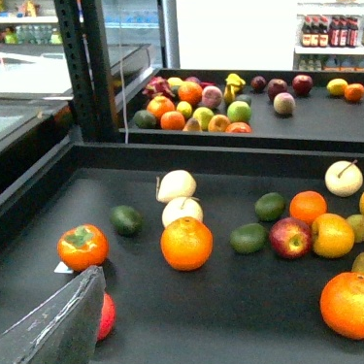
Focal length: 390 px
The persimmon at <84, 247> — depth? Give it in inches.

around 27.7 inches

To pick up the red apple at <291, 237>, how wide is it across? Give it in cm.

around 8.0 centimetres

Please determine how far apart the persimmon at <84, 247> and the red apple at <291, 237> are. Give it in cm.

around 38.7 centimetres

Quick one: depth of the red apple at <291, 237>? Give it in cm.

around 73.9 centimetres

